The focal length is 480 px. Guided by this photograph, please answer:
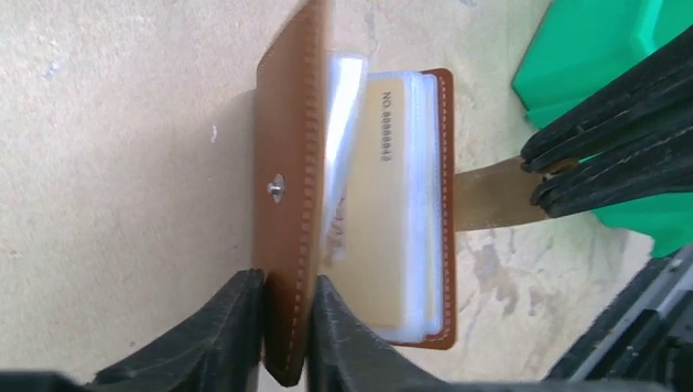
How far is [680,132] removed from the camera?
0.102 m

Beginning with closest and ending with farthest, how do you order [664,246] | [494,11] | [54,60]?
[54,60]
[494,11]
[664,246]

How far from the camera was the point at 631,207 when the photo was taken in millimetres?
340

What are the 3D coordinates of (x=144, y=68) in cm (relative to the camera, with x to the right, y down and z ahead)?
(-7.5, -4.7, 17.0)

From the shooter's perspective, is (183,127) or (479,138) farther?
(479,138)

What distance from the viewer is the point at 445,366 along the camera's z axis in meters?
0.253

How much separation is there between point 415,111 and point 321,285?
7.6cm

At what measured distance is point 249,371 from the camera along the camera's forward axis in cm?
10.6

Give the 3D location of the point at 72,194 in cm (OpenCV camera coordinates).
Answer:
(-9.1, -0.1, 15.0)

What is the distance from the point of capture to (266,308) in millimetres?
134

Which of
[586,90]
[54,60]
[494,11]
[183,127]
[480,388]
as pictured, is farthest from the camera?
[494,11]

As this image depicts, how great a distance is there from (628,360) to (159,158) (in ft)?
1.221

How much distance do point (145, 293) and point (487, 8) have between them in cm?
26.7

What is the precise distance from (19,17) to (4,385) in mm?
159

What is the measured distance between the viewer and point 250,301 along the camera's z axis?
11.4 centimetres

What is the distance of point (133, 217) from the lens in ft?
0.532

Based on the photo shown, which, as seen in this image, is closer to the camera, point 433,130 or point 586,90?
point 433,130

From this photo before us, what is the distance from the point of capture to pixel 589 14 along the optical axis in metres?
0.307

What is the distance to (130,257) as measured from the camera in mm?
160

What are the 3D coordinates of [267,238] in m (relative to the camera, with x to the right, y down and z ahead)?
(-0.024, 0.013, 0.142)

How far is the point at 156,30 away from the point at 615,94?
0.497ft

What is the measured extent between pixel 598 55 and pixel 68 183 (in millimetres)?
269

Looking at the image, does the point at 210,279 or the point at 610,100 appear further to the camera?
the point at 210,279
